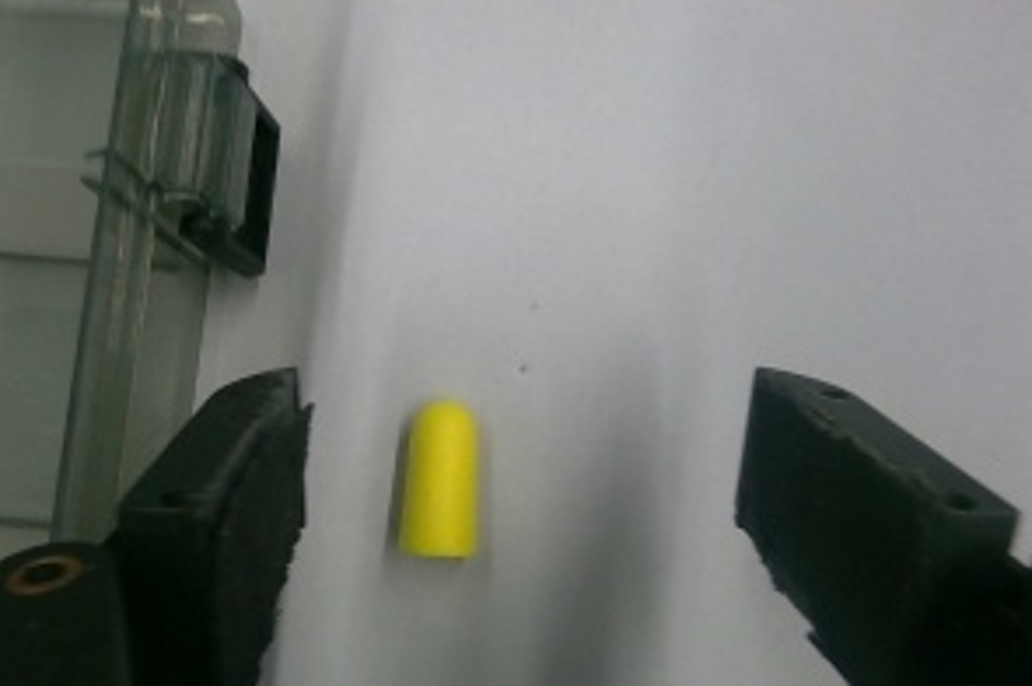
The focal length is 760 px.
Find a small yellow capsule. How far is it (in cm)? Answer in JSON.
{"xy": [439, 502], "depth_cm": 11.8}
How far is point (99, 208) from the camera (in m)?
0.093
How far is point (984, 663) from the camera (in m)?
0.065
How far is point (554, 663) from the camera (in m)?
0.126
